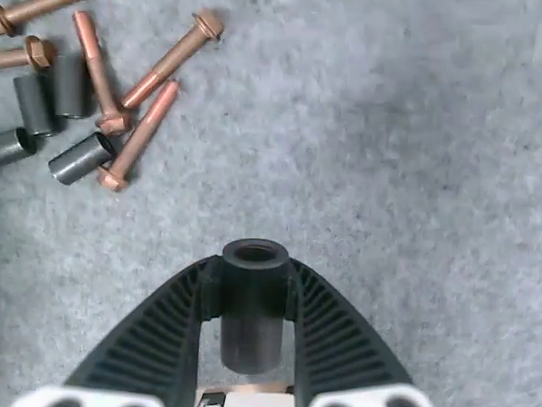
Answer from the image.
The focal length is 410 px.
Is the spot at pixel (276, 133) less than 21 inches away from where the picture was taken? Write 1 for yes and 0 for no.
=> 1
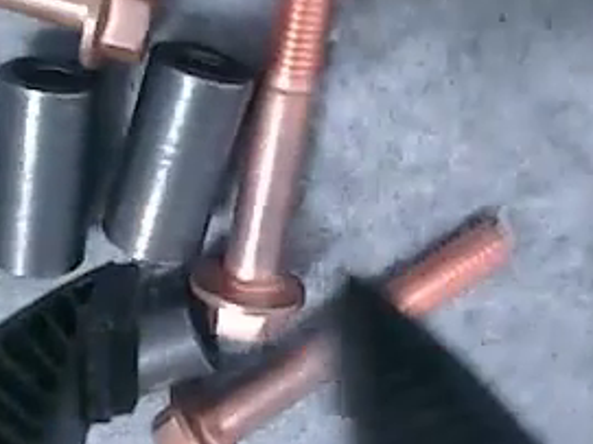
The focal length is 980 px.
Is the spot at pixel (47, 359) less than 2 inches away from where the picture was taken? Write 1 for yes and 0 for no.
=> 0
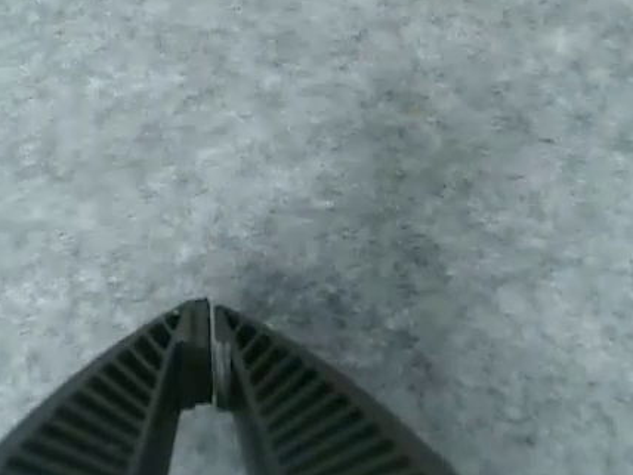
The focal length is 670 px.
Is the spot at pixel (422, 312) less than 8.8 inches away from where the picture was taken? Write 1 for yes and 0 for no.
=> 1
